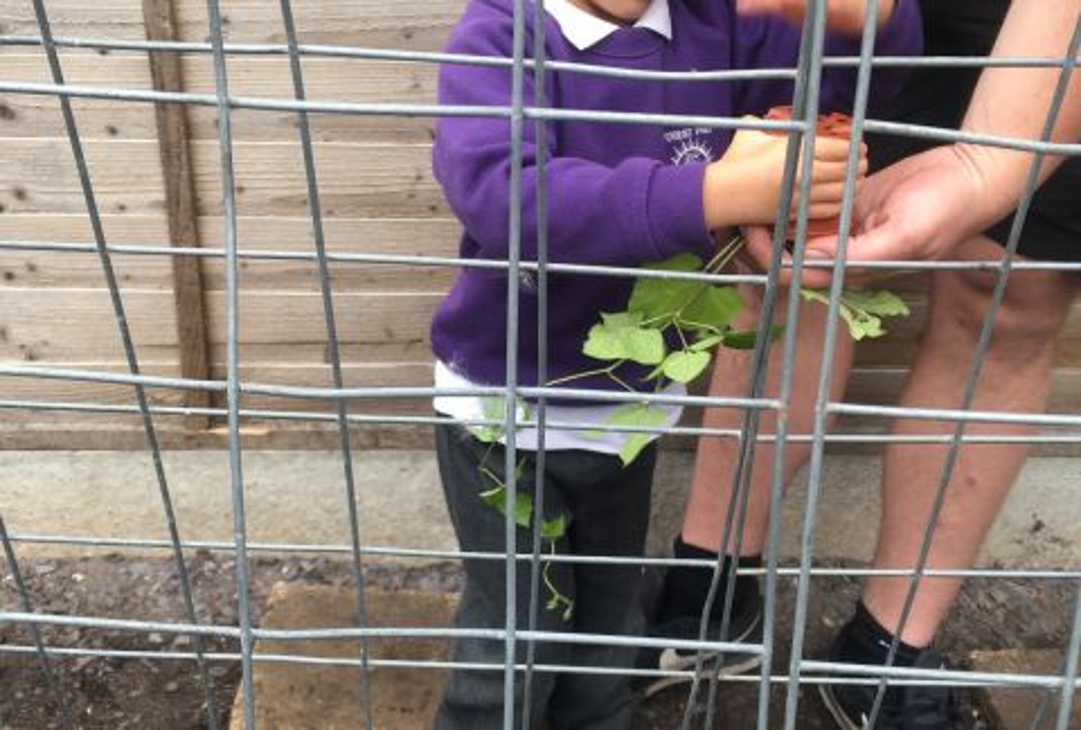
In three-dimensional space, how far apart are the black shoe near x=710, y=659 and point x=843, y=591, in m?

0.27 m

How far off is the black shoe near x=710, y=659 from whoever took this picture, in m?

1.84 m

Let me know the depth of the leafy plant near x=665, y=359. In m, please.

1.21 m

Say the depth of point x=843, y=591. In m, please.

2.05 m

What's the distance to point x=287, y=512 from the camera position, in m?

2.12 m

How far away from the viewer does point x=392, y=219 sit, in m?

1.93 m

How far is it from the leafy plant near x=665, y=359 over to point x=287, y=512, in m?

1.01 m

